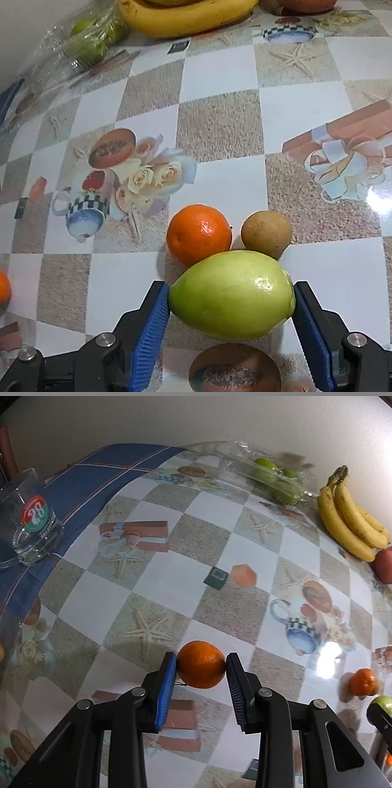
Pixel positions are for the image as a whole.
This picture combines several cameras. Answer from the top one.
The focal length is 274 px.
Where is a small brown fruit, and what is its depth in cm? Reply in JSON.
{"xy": [267, 233], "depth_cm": 13.8}
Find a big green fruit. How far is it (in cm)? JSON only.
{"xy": [231, 294], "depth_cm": 10.0}
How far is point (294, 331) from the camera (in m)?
0.138
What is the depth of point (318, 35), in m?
0.203
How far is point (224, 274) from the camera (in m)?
0.104
